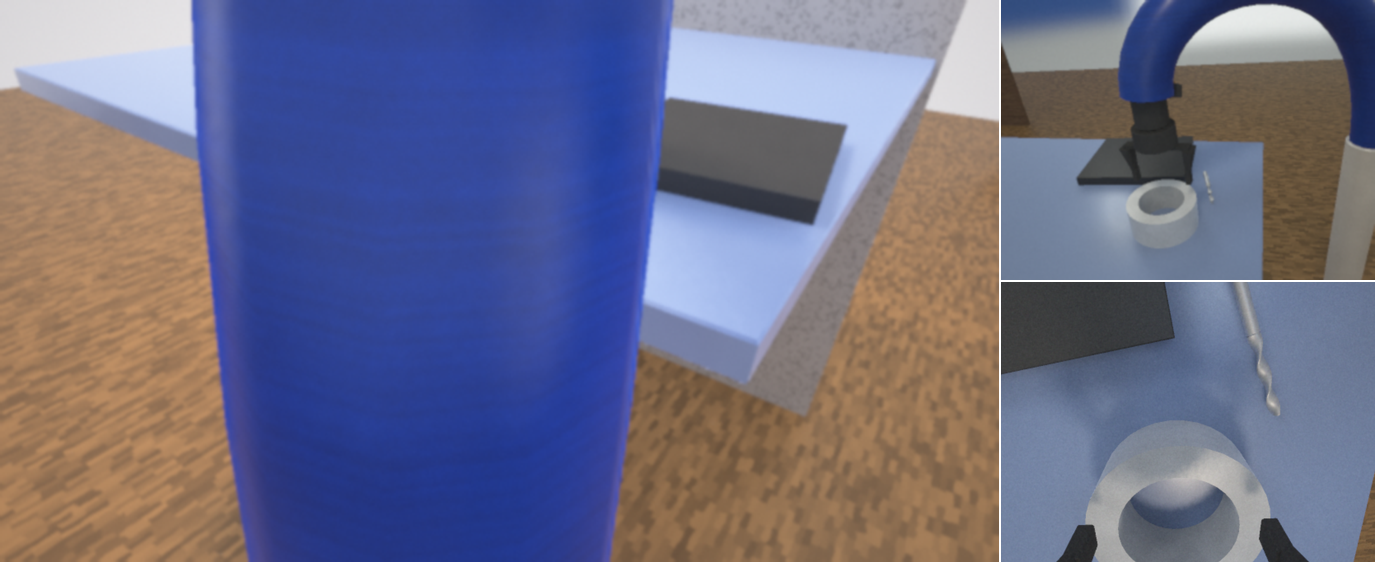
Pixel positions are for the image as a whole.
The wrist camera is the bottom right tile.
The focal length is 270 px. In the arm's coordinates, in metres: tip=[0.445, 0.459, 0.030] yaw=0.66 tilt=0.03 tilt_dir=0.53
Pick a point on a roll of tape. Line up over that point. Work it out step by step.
Roll of tape: pixel (1185, 548)
Going straight down, the gripper lands at: (1174, 468)
Offset right in the image ≈ 0.006 m
Offset up in the image ≈ -0.057 m
Image right, in the arm's axes = (cos(yaw), sin(yaw)) = (cos(0.66), sin(0.66)) = (0.790, 0.613)
Image up, in the arm's axes = (-sin(yaw), cos(yaw)) = (-0.613, 0.790)
Move = offset right * image right + offset up * image up = 0.006 * (0.790, 0.613) + (-0.057) * (-0.613, 0.790) = (0.040, -0.041) m
Target = tip + move = (0.445, 0.459) + (0.040, -0.041) = (0.485, 0.418) m
Distance to move = sqrt(0.040^2 + (-0.041)^2) = 0.057 m
Already lined up (within 0.02 m)? 0.057 >= 0.02, so no
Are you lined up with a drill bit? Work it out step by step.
Drill bit: pixel (1250, 324)
Going straight down, the gripper lands at: (1174, 468)
Offset right in the image ≈ 0.048 m
Offset up in the image ≈ 0.097 m
Image right, in the arm's axes = (cos(yaw), sin(yaw)) = (cos(0.66), sin(0.66)) = (0.790, 0.613)
Image up, in the arm's axes = (-sin(yaw), cos(yaw)) = (-0.613, 0.790)
Move = offset right * image right + offset up * image up = 0.048 * (0.790, 0.613) + 0.097 * (-0.613, 0.790) = (-0.022, 0.106) m
Target = tip + move = (0.445, 0.459) + (-0.022, 0.106) = (0.423, 0.565) m
Distance to move = sqrt((-0.022)^2 + 0.106^2) = 0.108 m
Lined up (within 0.02 m)? 0.108 >= 0.02, so no
